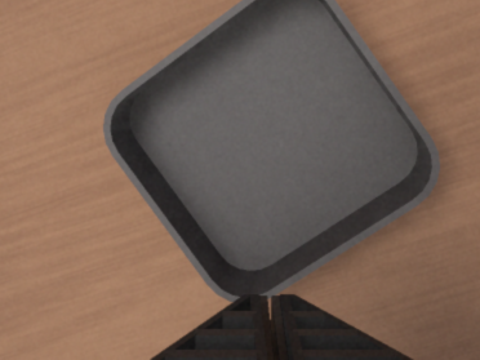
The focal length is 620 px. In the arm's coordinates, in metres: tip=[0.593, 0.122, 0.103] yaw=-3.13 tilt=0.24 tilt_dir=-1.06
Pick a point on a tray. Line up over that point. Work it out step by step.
Tray: at (271, 141)
Spot straight below the gripper: (282, 183)
Offset right in the image ≈ -0.005 m
Offset up in the image ≈ 0.018 m
Image right, in the arm's axes = (cos(yaw), sin(yaw)) = (cos(-3.13), sin(-3.13)) = (-1.000, -0.012)
Image up, in the arm's axes = (-sin(yaw), cos(yaw)) = (0.012, -1.000)
Move = offset right × image right + offset up × image up = -0.005 × (-1.000, -0.012) + 0.018 × (0.012, -1.000) = (0.005, -0.018) m
Goal = tip + move = (0.593, 0.122) + (0.005, -0.018) = (0.598, 0.104) m
Length of the move = √(0.005² + (-0.018)²) = 0.019 m
Lined up before moving (within 0.02 m)? 0.019 < 0.02, so yes
